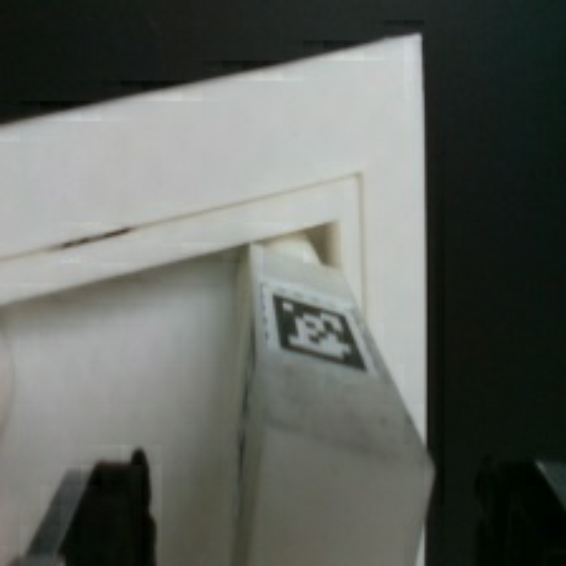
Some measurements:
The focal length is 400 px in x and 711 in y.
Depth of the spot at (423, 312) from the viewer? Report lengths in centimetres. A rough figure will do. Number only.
14
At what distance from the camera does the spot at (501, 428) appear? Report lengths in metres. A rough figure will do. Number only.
0.18
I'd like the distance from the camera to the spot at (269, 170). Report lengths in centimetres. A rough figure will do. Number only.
12
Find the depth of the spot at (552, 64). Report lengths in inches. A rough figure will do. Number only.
6
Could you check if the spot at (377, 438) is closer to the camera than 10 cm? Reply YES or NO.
YES
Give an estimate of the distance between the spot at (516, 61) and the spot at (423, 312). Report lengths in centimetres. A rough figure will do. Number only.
7
